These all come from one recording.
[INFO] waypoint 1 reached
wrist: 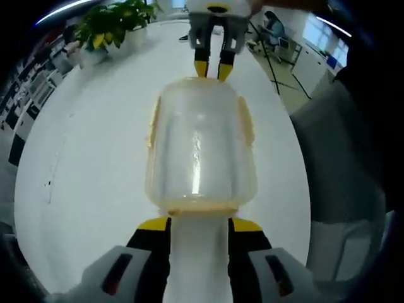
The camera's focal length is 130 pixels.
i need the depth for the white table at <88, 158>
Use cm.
19.7

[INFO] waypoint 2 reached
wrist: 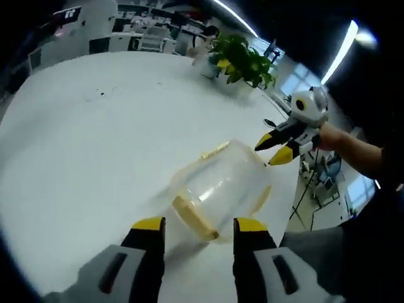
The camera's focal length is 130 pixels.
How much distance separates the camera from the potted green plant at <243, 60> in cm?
45.4

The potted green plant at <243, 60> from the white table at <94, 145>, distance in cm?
62.0

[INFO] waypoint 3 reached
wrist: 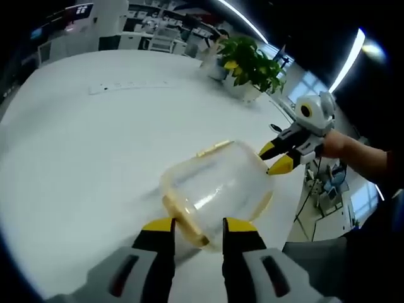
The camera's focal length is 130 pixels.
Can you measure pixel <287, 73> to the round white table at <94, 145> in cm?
611.8

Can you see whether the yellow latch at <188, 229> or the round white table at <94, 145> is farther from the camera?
round white table

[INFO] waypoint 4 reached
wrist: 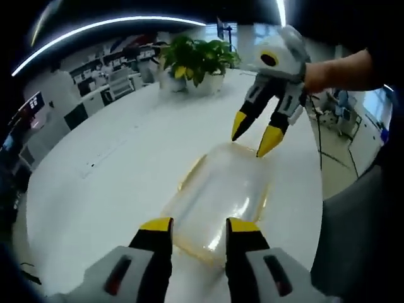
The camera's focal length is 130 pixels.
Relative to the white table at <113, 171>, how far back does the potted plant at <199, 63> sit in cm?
18.0

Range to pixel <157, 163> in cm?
30.6

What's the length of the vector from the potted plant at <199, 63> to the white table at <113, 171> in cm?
52.4

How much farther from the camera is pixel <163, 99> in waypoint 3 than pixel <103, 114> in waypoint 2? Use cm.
10.5

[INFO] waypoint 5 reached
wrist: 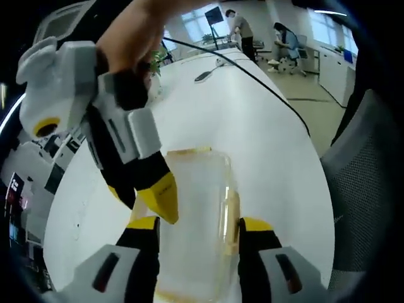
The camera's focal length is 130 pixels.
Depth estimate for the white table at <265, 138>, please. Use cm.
23.5

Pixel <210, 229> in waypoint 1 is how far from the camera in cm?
16.4

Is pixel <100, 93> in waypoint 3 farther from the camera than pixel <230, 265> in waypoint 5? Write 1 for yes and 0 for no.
1

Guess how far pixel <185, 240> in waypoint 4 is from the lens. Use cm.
18.0

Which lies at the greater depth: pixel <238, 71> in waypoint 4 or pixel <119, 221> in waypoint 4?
pixel <238, 71> in waypoint 4

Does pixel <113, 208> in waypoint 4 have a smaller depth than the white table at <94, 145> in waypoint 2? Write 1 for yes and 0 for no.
0

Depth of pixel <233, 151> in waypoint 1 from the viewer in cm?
20.3

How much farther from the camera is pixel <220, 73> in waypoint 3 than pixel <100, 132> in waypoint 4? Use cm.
18.4

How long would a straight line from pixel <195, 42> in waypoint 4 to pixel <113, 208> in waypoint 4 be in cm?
67.4

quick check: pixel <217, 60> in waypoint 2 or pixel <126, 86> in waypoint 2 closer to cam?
pixel <126, 86> in waypoint 2

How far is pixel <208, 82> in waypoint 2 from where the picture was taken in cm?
63.7

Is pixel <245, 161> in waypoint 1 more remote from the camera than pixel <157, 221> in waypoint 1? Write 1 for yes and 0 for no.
1

